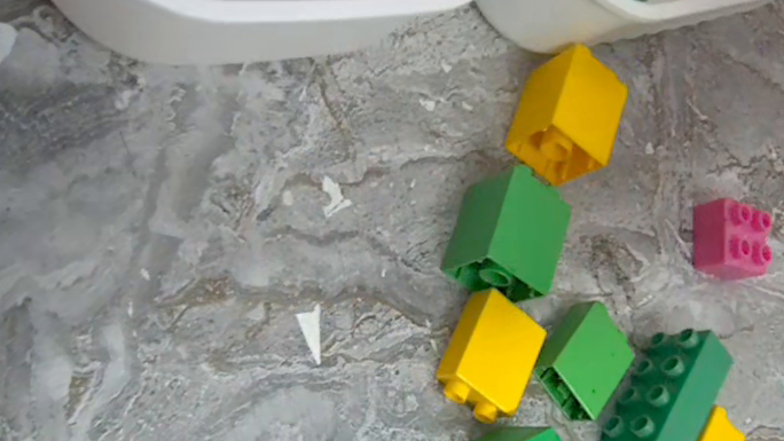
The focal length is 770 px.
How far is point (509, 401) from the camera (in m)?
0.305
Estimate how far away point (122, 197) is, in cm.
25.4
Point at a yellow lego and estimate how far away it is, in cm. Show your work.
Location: (571, 107)
Edges: (521, 98), (616, 132)
Size in the image = sqrt((616 - 521)^2 + (132 - 98)^2) = 101 px
Actual size: about 4.2 cm
Distance from the camera = focal length * actual size / size in the image = 770 * 4.2 / 101 = 32.0 cm
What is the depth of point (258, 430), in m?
0.270
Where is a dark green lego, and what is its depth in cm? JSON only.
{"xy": [671, 393], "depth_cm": 33.3}
